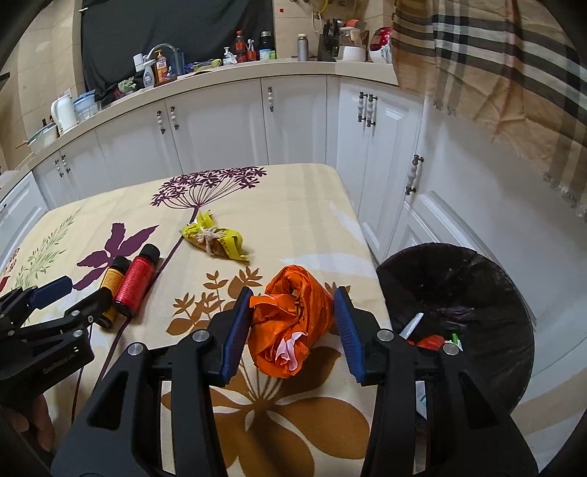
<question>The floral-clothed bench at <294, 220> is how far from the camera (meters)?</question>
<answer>That's 0.220 m.</answer>
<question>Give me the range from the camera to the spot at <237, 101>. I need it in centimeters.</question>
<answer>Approximately 82.9 cm.</answer>
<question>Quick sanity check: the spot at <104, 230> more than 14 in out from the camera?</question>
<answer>no</answer>
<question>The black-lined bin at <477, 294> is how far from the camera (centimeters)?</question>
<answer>The depth is 26.6 cm.</answer>
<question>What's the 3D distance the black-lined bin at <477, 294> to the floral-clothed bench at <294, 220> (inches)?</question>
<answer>Straight line: 12.4 in.</answer>
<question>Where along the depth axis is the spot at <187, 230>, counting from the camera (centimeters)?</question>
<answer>Approximately 20.1 cm.</answer>
